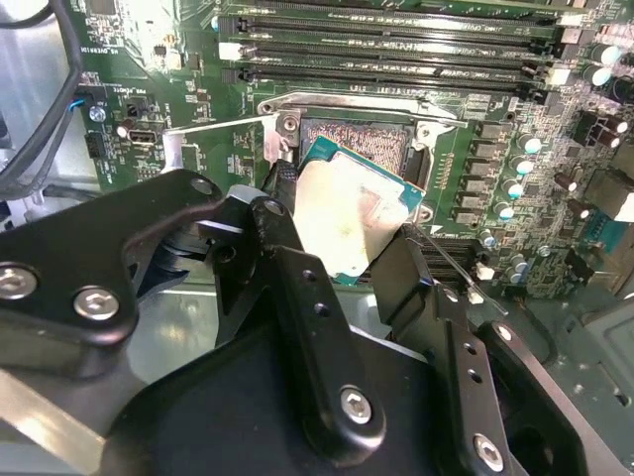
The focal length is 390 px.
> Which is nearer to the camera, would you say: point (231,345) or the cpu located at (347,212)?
point (231,345)
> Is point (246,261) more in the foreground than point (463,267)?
yes
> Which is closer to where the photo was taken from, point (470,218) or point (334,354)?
point (334,354)
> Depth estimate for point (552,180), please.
around 8.7 in
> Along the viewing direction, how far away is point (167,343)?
around 8.8 in
